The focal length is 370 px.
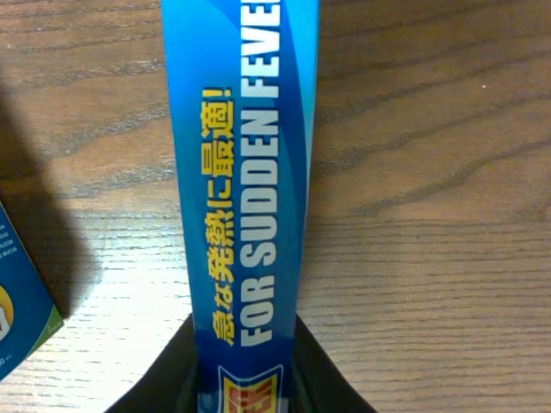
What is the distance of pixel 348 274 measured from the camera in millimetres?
174

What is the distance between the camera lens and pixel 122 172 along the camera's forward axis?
0.16 m

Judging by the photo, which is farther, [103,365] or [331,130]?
[103,365]

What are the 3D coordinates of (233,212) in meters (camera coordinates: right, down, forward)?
(-0.007, 0.001, 0.060)

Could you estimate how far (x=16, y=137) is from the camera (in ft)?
0.52

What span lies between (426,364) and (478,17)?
0.500 feet

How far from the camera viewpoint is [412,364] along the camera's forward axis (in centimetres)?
18.3

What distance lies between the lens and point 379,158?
163 mm

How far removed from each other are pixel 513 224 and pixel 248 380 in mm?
150

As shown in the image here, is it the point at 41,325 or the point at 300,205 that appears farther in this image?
the point at 41,325

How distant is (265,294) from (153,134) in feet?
0.39

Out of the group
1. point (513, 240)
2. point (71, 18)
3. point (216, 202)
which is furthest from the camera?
point (513, 240)

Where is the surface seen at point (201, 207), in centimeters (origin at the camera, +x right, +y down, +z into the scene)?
(-1.2, 0.0, 6.1)

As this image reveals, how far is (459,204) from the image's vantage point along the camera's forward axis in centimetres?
16.7

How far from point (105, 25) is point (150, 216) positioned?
0.276 feet

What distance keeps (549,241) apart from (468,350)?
0.197ft

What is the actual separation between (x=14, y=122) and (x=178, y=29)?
146 mm

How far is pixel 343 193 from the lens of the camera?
0.17 meters

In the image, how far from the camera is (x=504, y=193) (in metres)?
0.17

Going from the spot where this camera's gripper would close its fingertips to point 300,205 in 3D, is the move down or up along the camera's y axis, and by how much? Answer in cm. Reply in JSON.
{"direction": "up", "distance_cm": 3.4}

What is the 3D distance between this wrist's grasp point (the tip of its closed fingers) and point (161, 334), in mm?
102

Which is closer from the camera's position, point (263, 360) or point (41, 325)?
point (263, 360)

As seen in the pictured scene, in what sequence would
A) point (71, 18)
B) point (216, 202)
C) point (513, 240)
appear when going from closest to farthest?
point (216, 202), point (71, 18), point (513, 240)

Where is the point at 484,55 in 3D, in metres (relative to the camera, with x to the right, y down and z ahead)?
(0.083, -0.060, 0.155)

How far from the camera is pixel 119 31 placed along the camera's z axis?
0.496 feet

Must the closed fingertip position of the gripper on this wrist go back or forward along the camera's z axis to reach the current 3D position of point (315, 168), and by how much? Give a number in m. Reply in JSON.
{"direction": "forward", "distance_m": 0.069}

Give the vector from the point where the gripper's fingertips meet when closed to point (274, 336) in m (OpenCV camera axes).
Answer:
(0.009, -0.011, -0.028)
